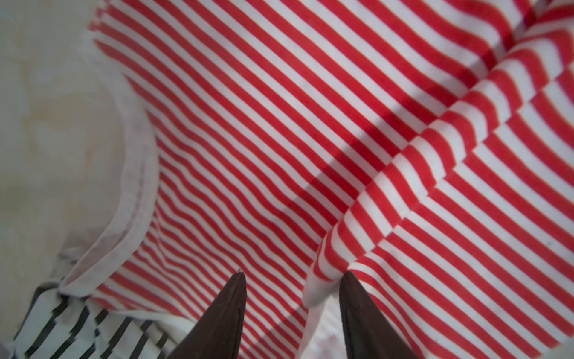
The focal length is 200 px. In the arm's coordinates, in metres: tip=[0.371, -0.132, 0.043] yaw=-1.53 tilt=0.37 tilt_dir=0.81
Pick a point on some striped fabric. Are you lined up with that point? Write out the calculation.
Striped fabric: pixel (351, 124)
Where the gripper would land: (300, 250)
Gap right in the image ≈ 0.026 m
Gap up in the image ≈ 0.072 m
Image right, in the arm's axes = (cos(yaw), sin(yaw)) = (cos(-1.53), sin(-1.53)) = (0.041, -0.999)
Image up, in the arm's axes = (-sin(yaw), cos(yaw)) = (0.999, 0.041)
Move = gap right × image right + gap up × image up = 0.026 × (0.041, -0.999) + 0.072 × (0.999, 0.041) = (0.073, -0.023) m
Goal = tip + move = (0.371, -0.132) + (0.073, -0.023) = (0.444, -0.155) m
Length of the move = √(0.073² + (-0.023)²) = 0.077 m
Lined up (within 0.02 m)? 0.077 ≥ 0.02, so no
